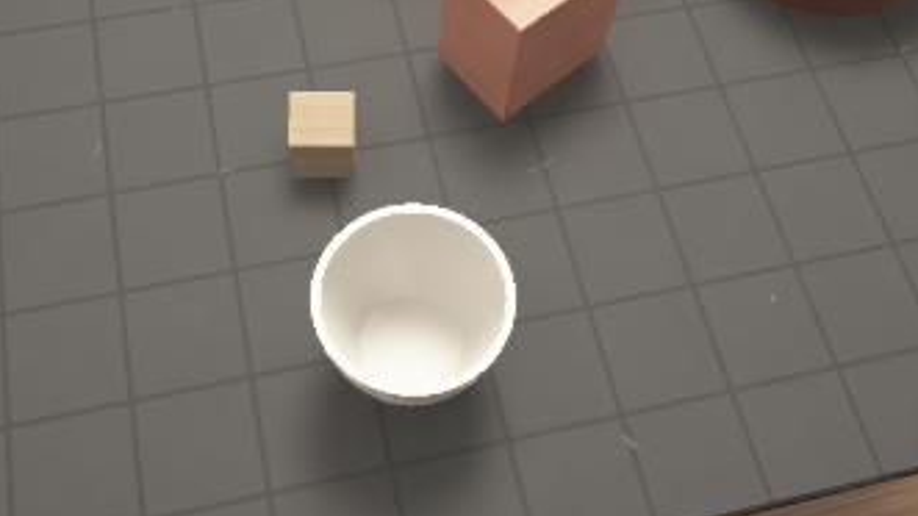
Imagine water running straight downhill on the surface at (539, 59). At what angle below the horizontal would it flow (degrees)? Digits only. 90
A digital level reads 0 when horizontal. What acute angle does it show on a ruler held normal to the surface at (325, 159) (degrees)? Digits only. 1
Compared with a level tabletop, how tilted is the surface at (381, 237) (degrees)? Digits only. 82
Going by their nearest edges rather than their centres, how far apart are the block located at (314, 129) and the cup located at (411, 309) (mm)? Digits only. 54
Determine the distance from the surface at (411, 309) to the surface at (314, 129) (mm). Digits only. 93
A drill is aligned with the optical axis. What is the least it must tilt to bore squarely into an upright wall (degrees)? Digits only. 66
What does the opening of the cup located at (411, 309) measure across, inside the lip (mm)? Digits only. 71
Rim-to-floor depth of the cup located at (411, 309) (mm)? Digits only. 60
